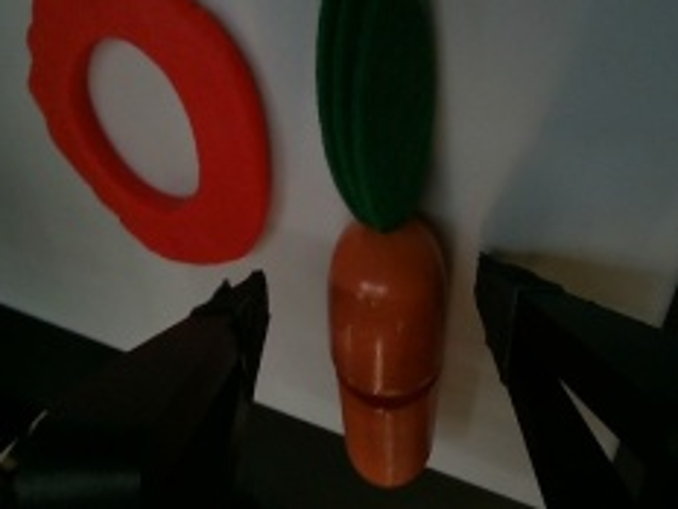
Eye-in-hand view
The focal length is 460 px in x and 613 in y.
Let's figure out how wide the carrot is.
35 mm or so.
